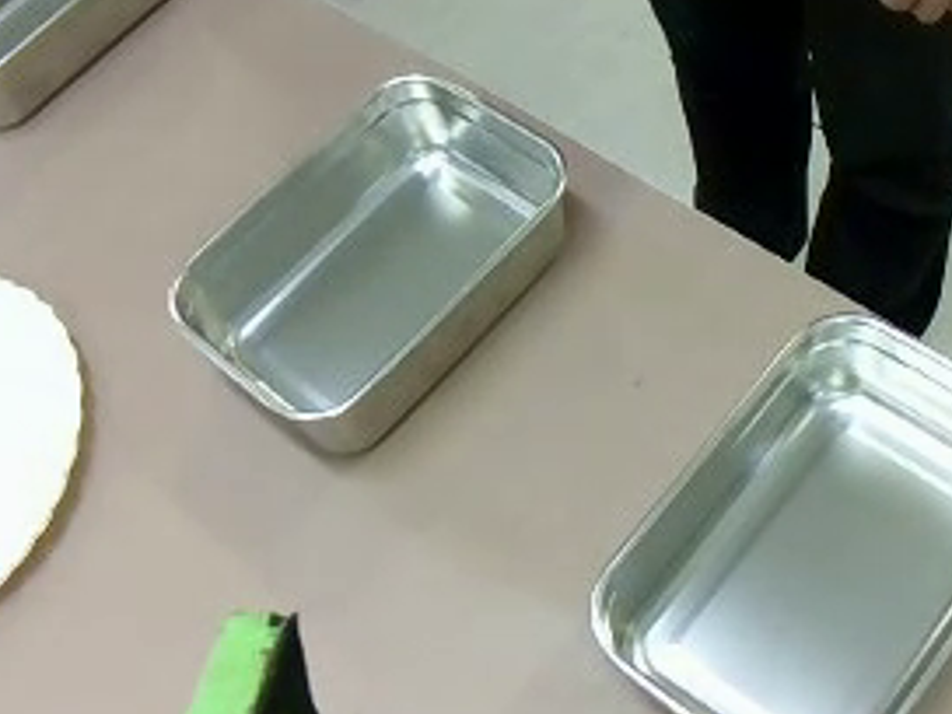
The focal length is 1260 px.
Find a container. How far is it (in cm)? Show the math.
Location: (362, 274)
Edges: (246, 388), (513, 121)
Size in the image = √((513 - 246)² + (388 - 121)²) = 378 px
Actual size ≈ 19.0 cm
Depth = focal length × actual size / size in the image = 1260 × 19.0 / 378 = 63.3 cm
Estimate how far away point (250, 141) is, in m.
0.714
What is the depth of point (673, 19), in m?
1.216
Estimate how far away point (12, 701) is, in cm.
53.5
